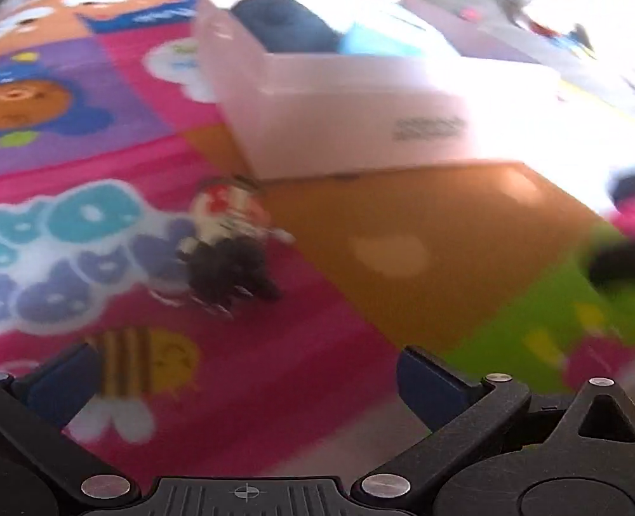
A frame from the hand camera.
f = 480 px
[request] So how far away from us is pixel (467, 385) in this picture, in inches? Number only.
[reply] 4.1
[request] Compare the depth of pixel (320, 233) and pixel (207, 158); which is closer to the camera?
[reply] pixel (320, 233)
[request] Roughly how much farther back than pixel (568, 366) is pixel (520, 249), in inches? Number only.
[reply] 2.2
